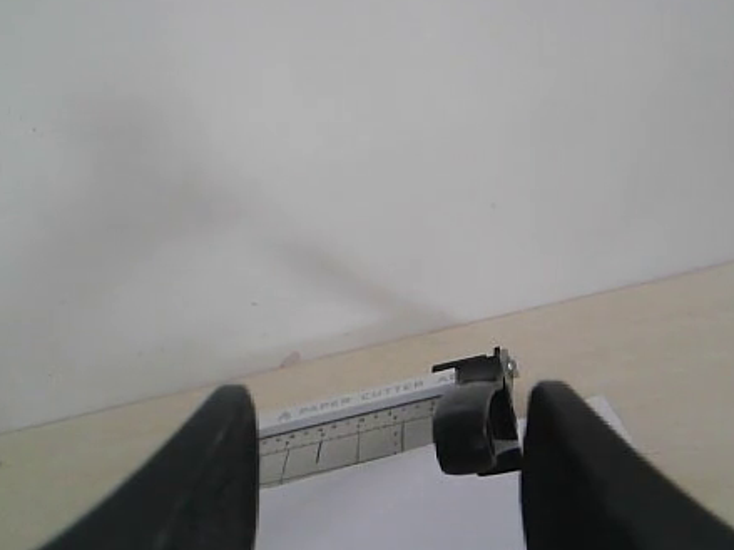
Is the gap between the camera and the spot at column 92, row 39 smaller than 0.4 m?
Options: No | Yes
No

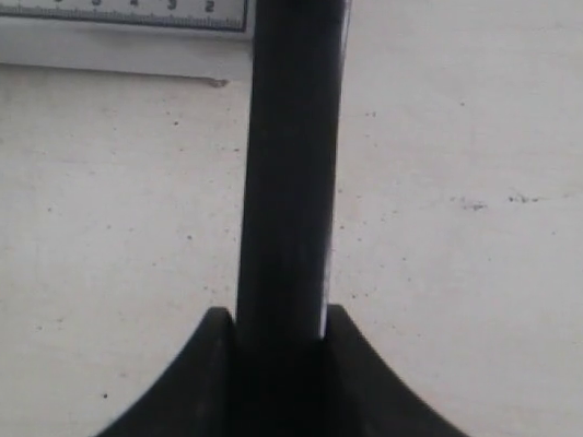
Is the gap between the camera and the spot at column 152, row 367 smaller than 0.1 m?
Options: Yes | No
No

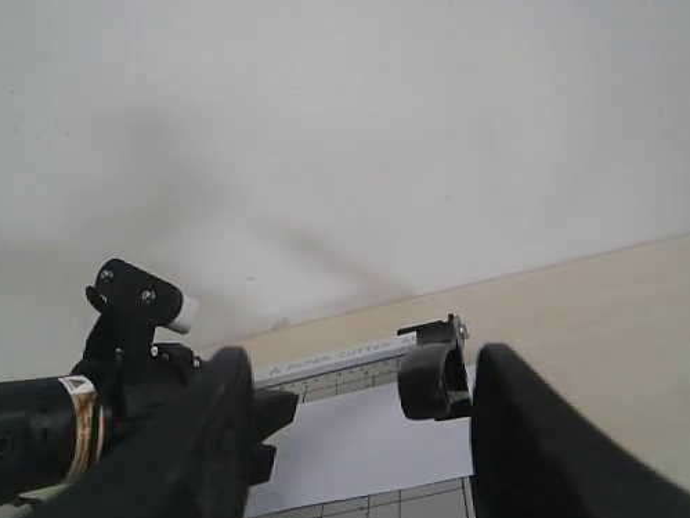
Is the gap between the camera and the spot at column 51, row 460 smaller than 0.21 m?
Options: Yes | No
No

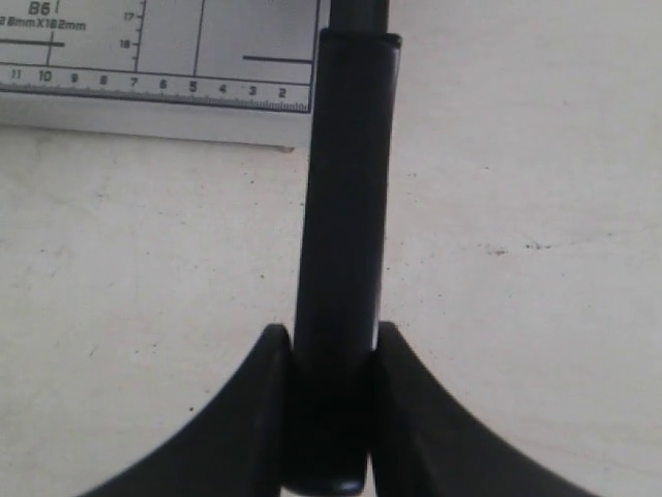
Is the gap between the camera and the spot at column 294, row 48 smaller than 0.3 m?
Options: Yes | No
Yes

